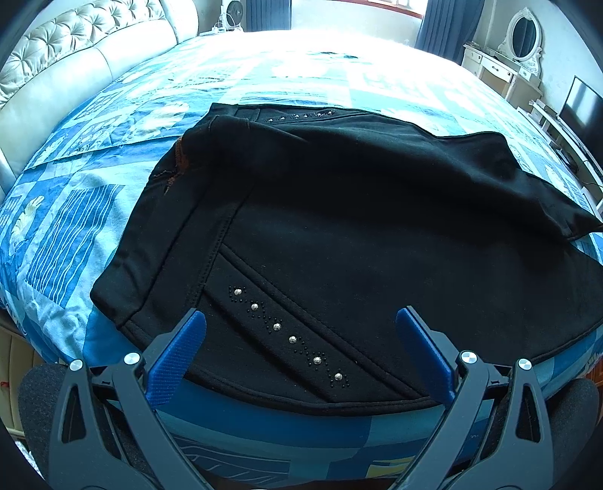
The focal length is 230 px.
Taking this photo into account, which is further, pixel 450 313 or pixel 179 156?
pixel 179 156

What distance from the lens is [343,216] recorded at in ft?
0.577

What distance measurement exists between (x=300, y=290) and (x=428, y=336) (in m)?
0.082

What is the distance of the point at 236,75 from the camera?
407 millimetres

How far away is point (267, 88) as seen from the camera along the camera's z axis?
344mm

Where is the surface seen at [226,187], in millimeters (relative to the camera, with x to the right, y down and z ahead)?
(-65, -49, 191)

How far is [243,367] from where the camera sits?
0.115 m

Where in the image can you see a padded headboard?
(75,68)

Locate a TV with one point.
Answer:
[583, 109]

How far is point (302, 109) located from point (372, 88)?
21.0cm

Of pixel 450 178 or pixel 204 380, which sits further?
pixel 450 178

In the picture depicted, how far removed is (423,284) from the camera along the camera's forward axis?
14.7 cm

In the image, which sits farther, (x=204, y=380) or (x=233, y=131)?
(x=233, y=131)

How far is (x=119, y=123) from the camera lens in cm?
31.7

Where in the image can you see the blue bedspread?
[71,225]

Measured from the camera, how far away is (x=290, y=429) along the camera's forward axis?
104mm

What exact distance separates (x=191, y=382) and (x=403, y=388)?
12.8 centimetres

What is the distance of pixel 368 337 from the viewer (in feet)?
0.414

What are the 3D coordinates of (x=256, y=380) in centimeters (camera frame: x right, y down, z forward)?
(-2.4, 7.6, 11.1)

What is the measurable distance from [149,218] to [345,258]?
169 millimetres
